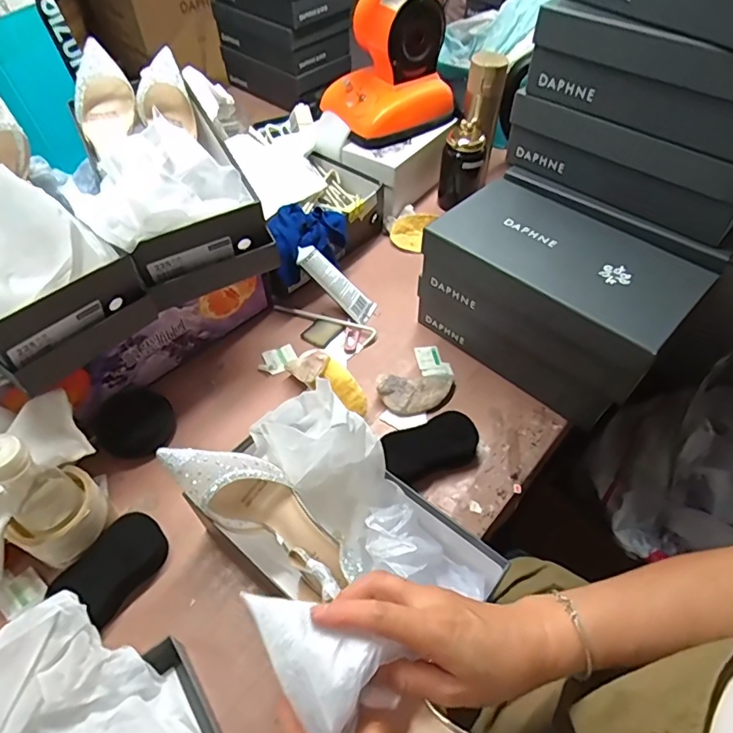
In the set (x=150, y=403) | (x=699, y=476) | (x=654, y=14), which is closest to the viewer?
(x=654, y=14)

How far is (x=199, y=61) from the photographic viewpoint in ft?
7.270

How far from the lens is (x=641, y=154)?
59.1 cm

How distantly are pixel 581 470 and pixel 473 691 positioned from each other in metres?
0.649

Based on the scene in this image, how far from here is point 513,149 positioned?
710 millimetres

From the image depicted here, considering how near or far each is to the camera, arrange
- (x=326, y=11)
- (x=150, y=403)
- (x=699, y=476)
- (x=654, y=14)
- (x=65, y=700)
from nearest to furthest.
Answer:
(x=65, y=700)
(x=654, y=14)
(x=150, y=403)
(x=699, y=476)
(x=326, y=11)

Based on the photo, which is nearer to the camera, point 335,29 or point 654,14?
point 654,14

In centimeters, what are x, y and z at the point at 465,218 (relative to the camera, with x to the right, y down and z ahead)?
(12.1, -17.9, 61.8)

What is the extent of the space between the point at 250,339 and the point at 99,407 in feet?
0.739

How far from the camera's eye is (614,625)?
34.4cm

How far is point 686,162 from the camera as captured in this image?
0.558 metres

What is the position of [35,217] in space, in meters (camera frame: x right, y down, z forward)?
(-0.278, -0.125, 0.426)

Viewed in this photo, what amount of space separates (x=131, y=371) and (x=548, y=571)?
0.572 meters

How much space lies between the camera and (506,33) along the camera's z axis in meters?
1.025

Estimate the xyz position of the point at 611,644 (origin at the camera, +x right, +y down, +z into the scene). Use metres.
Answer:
(0.163, 0.185, 0.339)

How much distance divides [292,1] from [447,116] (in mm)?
392

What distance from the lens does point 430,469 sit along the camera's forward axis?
0.625 m

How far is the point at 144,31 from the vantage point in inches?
90.16

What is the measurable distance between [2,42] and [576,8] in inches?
26.88

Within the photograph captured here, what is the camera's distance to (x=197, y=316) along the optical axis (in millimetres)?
703

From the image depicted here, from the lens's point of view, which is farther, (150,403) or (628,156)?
(150,403)

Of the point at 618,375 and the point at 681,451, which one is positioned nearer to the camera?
the point at 618,375

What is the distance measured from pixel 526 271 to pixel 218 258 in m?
0.362
